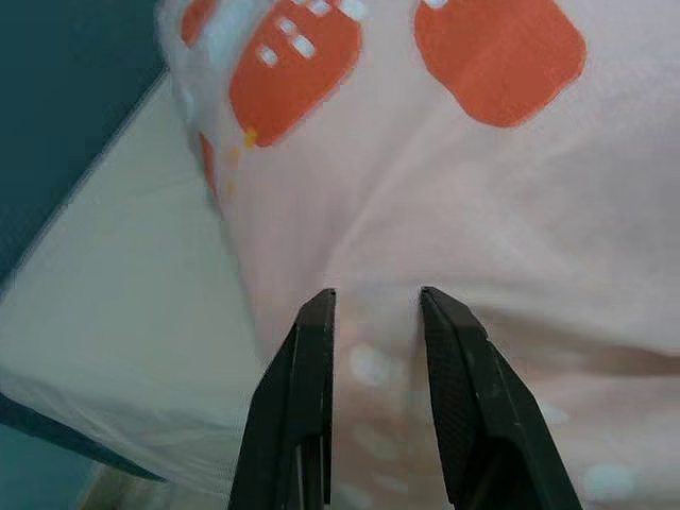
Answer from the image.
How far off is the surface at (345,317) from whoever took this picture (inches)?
4.6
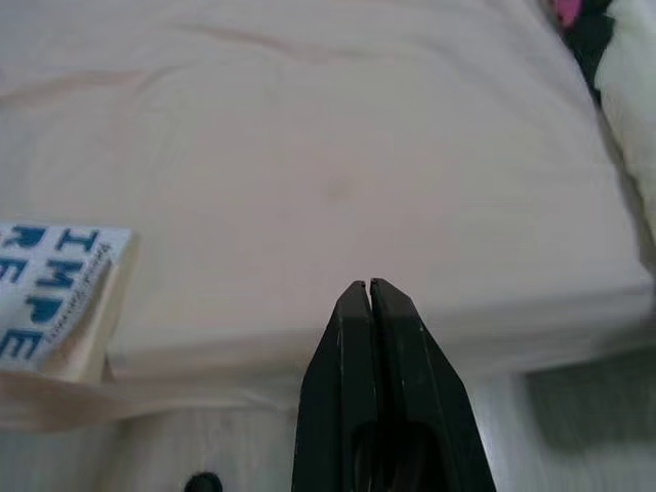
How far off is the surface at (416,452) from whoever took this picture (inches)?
2.6
